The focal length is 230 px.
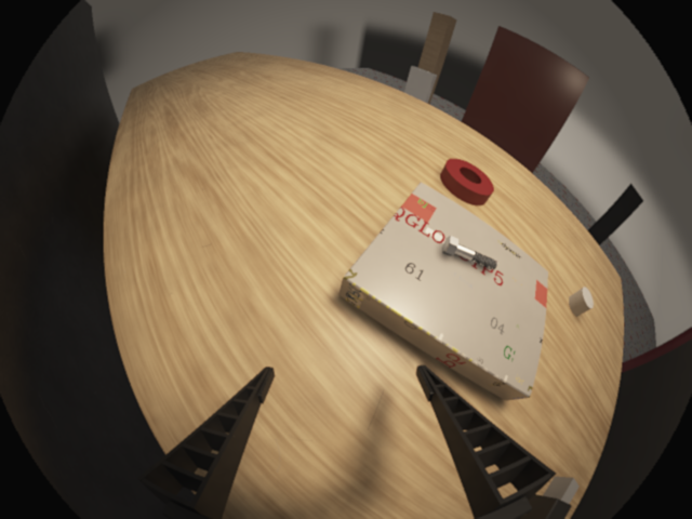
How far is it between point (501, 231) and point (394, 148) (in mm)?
173

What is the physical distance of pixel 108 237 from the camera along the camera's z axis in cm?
15.5

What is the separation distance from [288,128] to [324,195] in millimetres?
155

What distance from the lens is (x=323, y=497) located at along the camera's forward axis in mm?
85

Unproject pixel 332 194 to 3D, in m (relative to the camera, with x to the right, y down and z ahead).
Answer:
(-0.013, -0.063, 0.215)

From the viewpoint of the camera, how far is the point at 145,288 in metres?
0.139

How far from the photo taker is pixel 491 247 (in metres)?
0.169

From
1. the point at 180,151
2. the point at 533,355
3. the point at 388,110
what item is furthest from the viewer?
the point at 388,110

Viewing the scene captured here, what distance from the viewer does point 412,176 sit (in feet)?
0.818

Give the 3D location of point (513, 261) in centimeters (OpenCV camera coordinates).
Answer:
(14.6, 0.1, 16.5)

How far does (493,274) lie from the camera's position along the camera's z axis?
0.154 meters

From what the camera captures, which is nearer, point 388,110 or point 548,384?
point 548,384

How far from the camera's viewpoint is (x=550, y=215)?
10.74 inches

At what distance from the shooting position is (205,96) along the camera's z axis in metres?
0.366

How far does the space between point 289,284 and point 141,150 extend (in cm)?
36.3

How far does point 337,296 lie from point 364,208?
92mm
